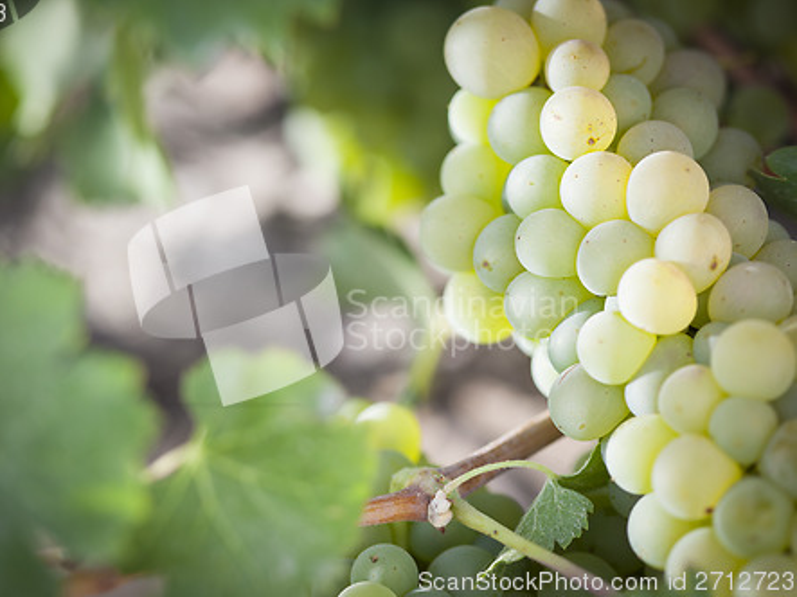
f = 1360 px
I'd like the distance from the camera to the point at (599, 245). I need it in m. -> 0.210
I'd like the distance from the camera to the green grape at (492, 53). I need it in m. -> 0.229
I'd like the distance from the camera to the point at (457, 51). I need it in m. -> 0.232
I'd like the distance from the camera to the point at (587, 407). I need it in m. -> 0.208
